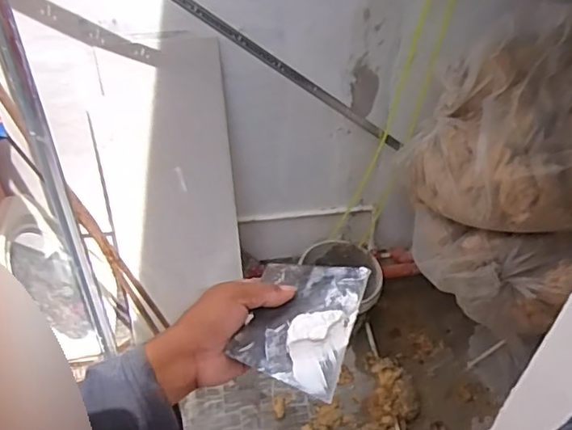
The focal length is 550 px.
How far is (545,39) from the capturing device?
1.79 metres

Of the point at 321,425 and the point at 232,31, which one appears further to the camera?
the point at 321,425

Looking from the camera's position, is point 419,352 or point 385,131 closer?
point 385,131

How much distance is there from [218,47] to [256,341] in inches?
60.57

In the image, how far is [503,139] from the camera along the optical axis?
5.655 feet

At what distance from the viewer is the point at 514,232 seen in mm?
1820

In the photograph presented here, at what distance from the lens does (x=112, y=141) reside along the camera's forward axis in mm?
2116

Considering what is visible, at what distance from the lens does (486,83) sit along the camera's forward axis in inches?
71.80

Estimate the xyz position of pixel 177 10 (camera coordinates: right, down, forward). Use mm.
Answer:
(-334, -630, 1707)

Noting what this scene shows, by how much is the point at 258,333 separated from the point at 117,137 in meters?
1.77

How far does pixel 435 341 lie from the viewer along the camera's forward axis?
2.60 meters

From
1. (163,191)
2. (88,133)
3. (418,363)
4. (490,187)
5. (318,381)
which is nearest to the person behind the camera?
(318,381)

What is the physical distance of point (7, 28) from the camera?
132.3 centimetres

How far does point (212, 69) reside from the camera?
195.6 cm

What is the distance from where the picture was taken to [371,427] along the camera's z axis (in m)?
2.18

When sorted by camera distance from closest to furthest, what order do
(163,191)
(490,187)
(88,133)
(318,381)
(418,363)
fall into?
(318,381), (490,187), (88,133), (163,191), (418,363)

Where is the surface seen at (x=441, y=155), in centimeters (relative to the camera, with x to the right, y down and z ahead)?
(53.6, -20.5, 191.2)

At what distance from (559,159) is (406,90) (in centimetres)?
69.5

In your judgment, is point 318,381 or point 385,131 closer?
point 318,381

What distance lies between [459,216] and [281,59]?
0.81 meters

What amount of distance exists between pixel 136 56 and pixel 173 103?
22.3 cm

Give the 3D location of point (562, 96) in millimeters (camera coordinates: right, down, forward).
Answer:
(873, -373, 1750)

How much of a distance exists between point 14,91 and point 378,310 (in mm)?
1883
